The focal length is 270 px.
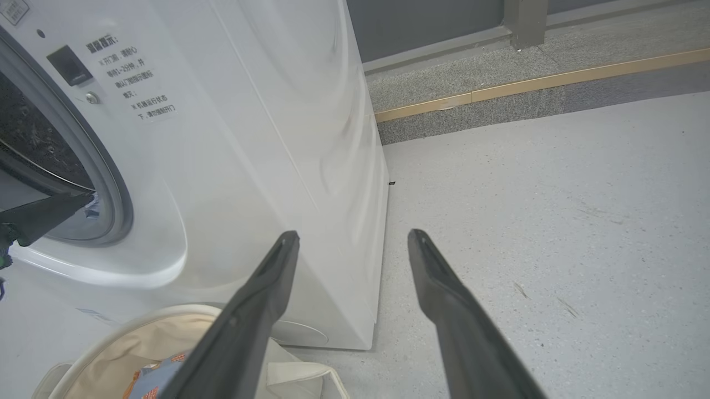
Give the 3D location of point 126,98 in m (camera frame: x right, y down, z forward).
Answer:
(-0.136, -0.060, 0.161)

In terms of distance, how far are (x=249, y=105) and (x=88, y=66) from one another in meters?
0.089

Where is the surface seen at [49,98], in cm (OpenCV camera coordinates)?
(-22.1, -7.4, 18.9)

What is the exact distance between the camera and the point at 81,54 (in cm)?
14.4

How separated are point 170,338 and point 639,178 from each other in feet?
2.936

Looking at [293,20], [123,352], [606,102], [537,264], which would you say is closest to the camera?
[293,20]

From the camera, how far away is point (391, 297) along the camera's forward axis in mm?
503

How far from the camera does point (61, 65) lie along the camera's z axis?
6.72 inches

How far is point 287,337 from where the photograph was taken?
41.9 cm

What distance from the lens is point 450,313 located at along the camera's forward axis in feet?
0.237

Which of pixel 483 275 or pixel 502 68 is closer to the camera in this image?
pixel 483 275

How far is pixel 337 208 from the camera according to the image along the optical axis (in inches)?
13.25

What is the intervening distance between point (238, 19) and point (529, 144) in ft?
2.461

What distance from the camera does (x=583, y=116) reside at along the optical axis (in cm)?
72.3

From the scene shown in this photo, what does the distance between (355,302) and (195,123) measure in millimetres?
294

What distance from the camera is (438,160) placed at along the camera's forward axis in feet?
2.466

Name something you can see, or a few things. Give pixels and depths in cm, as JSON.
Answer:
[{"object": "yellow strip", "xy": [527, 83], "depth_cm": 71.5}]

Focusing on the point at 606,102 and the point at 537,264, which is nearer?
the point at 537,264
